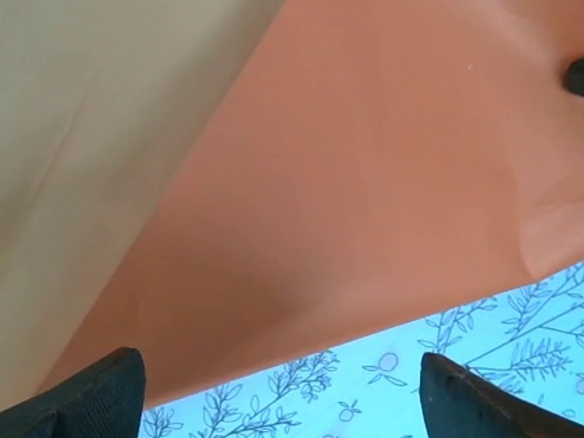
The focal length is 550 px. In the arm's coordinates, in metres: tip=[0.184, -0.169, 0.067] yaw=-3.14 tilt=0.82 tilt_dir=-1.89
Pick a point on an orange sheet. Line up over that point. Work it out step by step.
Orange sheet: at (396, 167)
Where the gripper would land: (234, 329)
Gap right in the image ≈ 0.063 m
Gap up in the image ≈ 0.061 m
Image right, in the arm's axes = (cos(yaw), sin(yaw)) = (cos(-3.14), sin(-3.14)) = (-1.000, -0.002)
Image up, in the arm's axes = (-sin(yaw), cos(yaw)) = (0.002, -1.000)
Move = gap right × image right + gap up × image up = 0.063 × (-1.000, -0.002) + 0.061 × (0.002, -1.000) = (-0.063, -0.061) m
Goal = tip + move = (0.184, -0.169) + (-0.063, -0.061) = (0.121, -0.230) m
Length of the move = √((-0.063)² + (-0.061)²) = 0.088 m
Lined up to begin with (within 0.02 m)? 0.088 ≥ 0.02, so no
